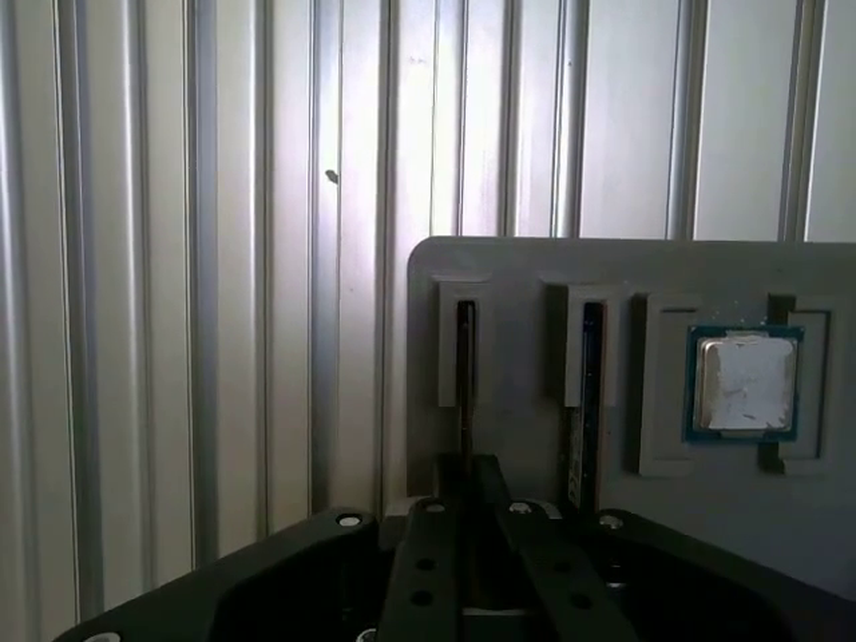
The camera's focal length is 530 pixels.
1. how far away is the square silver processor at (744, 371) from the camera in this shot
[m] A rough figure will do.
0.16 m
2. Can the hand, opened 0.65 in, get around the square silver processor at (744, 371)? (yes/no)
no
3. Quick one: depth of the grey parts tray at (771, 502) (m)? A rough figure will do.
0.18 m
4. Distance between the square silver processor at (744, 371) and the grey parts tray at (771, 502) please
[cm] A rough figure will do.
5 cm
